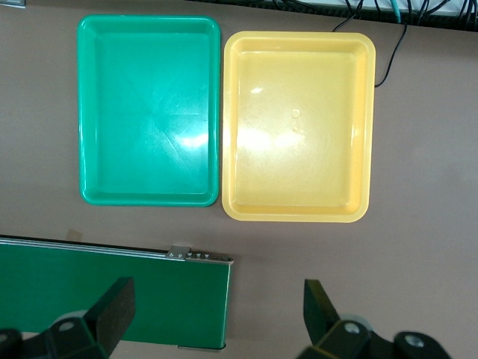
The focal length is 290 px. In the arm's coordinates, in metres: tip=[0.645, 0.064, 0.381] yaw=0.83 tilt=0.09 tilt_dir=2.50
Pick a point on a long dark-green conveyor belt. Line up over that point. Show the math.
Long dark-green conveyor belt: at (82, 280)
Going straight down, the gripper lands at: (234, 208)
Gap right in the image ≈ -0.260 m
Gap up in the image ≈ -0.116 m
Image right, in the arm's axes = (cos(yaw), sin(yaw)) = (cos(0.83), sin(0.83)) = (0.675, 0.738)
Image up, in the arm's axes = (-sin(yaw), cos(yaw)) = (-0.738, 0.675)
Move = gap right × image right + gap up × image up = -0.260 × (0.675, 0.738) + (-0.116) × (-0.738, 0.675) = (-0.090, -0.270) m
Goal = tip + move = (0.645, 0.064) + (-0.090, -0.270) = (0.555, -0.206) m
Length of the move = √((-0.090)² + (-0.270)²) = 0.285 m
Already lined up (within 0.02 m)? 0.285 ≥ 0.02, so no
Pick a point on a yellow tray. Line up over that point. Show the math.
Yellow tray: at (299, 126)
Going straight down, the gripper lands at: (234, 208)
Gap right in the image ≈ 0.121 m
Gap up in the image ≈ 0.148 m
Image right, in the arm's axes = (cos(yaw), sin(yaw)) = (cos(0.83), sin(0.83)) = (0.675, 0.738)
Image up, in the arm's axes = (-sin(yaw), cos(yaw)) = (-0.738, 0.675)
Move = gap right × image right + gap up × image up = 0.121 × (0.675, 0.738) + 0.148 × (-0.738, 0.675) = (-0.028, 0.189) m
Goal = tip + move = (0.645, 0.064) + (-0.028, 0.189) = (0.617, 0.253) m
Length of the move = √((-0.028)² + 0.189²) = 0.191 m
Already lined up (within 0.02 m)? 0.191 ≥ 0.02, so no
